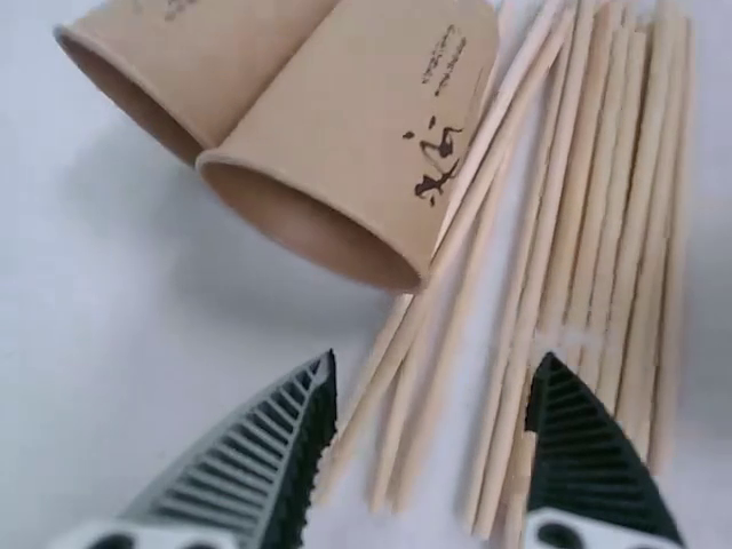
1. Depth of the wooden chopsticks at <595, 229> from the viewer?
~15.8 centimeters.
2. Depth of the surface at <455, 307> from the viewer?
~16.0 centimeters.
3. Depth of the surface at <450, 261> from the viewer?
~16.3 centimeters.
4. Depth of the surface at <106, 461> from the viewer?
~17.3 centimeters.
